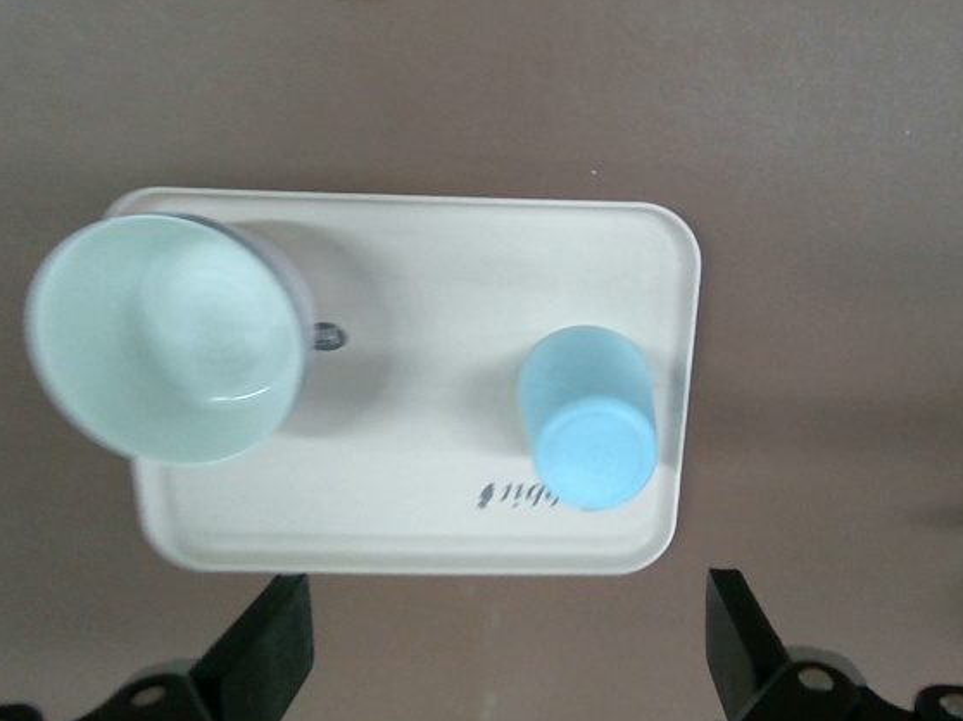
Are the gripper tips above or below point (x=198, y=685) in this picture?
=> above
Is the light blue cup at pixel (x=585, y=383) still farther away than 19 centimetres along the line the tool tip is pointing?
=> nope
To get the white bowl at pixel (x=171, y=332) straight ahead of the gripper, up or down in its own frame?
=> up
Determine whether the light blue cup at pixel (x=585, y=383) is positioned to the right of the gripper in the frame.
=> yep
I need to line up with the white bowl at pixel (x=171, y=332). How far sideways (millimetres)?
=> left 185
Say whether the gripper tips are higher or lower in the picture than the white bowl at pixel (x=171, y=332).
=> lower
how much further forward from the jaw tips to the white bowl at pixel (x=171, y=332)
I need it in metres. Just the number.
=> 0.179
